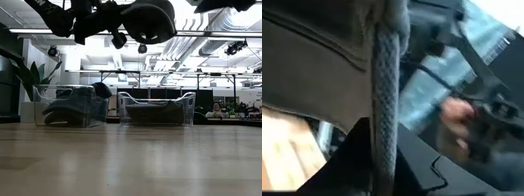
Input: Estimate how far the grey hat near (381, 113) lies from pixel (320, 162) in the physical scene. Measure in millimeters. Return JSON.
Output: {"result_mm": 638}
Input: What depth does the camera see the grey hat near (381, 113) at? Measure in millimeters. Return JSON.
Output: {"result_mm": 74}
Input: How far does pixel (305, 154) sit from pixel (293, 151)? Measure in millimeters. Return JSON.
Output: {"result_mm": 36}
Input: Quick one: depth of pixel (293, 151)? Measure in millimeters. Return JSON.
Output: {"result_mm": 626}
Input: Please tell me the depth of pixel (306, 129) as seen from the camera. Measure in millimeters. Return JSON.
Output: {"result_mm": 746}
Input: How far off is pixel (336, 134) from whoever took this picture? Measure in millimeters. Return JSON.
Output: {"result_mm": 856}
